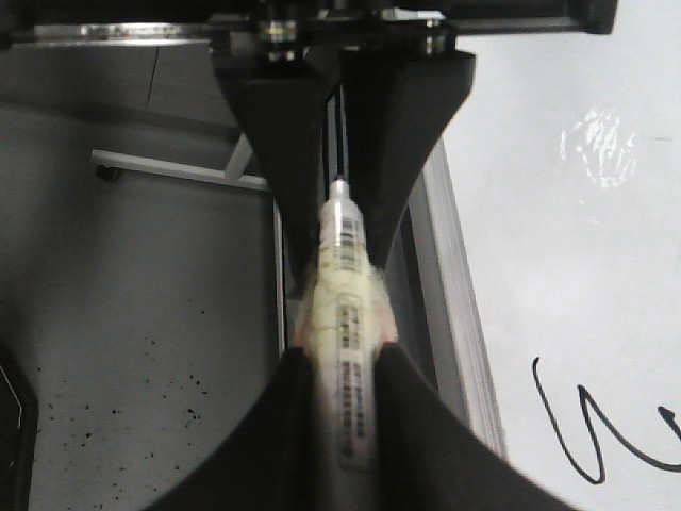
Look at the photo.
The barrel at (349, 393) sits 4 in from the camera.
Point (640, 380) appears at a camera distance of 11 in.
The distance from the camera to point (447, 46) is 5 in.
Subtracting the depth of point (404, 75) from that of point (44, 313) gives 34 in.
Looking through the camera, point (177, 154) is about 47 in away.
